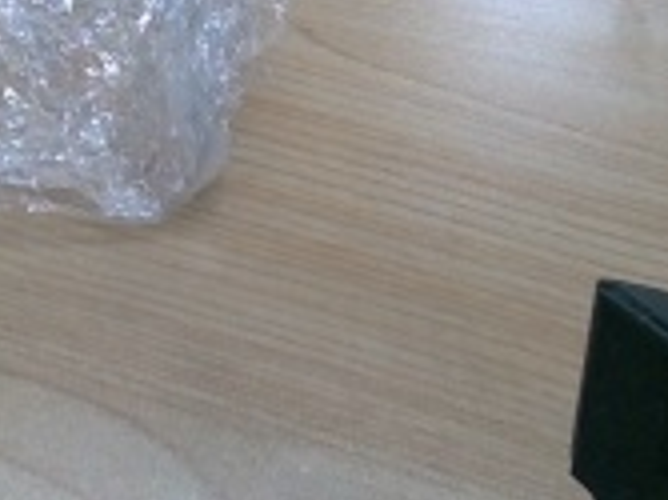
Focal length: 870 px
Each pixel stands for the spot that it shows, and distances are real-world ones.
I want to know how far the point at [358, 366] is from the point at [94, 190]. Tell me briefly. Around 2.2in.
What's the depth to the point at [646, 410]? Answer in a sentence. It's 3.6in away.
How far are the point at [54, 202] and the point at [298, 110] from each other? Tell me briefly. Roughly 2.1in in a straight line.
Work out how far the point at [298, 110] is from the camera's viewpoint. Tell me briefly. About 7.0in.
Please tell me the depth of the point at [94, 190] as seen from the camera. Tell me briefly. Roughly 6.0in from the viewpoint.
